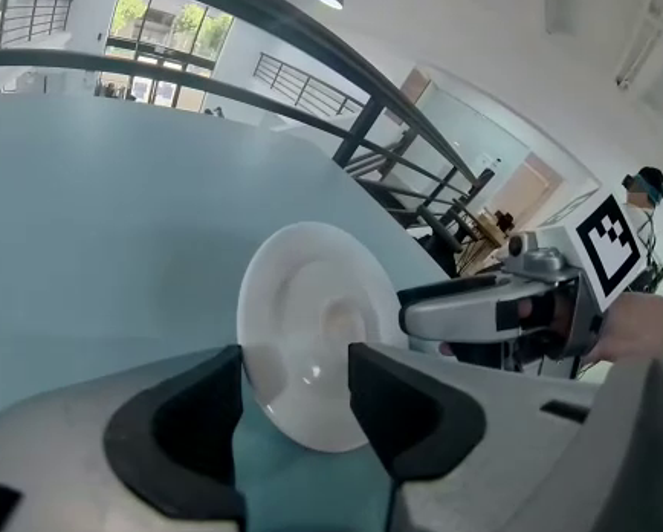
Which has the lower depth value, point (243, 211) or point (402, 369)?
Point (402, 369)
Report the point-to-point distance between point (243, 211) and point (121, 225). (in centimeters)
11.3 cm
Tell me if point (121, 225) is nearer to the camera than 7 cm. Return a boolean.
False
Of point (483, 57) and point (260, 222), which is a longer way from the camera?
Point (483, 57)
